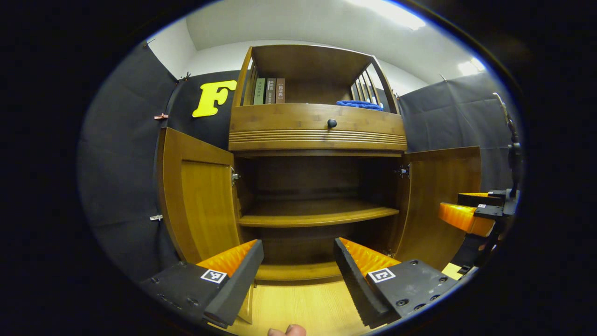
### Which is nearer to us in this shot, the wooden shoe cabinet at column 316, row 136 or the spot at pixel column 371, row 178?
The wooden shoe cabinet at column 316, row 136

### In this picture, how far from the camera is the spot at pixel column 404, row 223 in centimetres?
37.9 cm

### Note to self: check how much farther the spot at pixel column 353, row 146 is from the camera than the spot at pixel column 341, row 241. (in centimetres)
25.7 cm

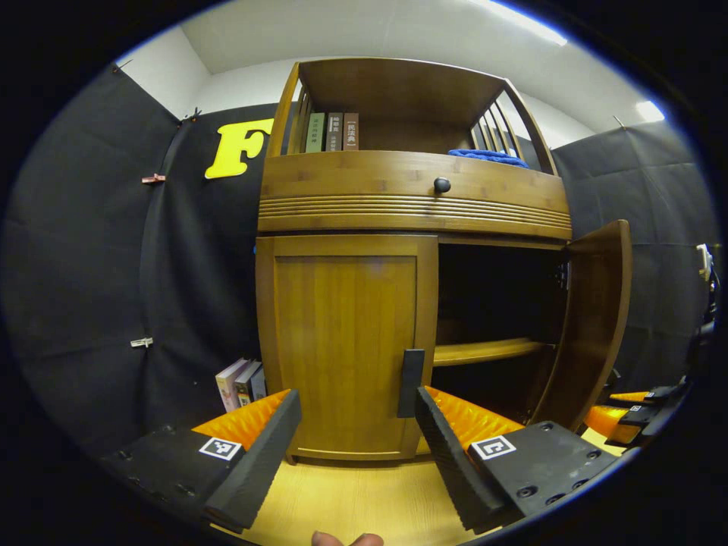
### Which is nearer to us in this shot, the dark vertical handle at column 412, row 383 or the blue cloth at column 487, row 156?
The dark vertical handle

### In this picture, how far from the camera is the shelf at column 487, row 350 in centimetres?
38.4 cm

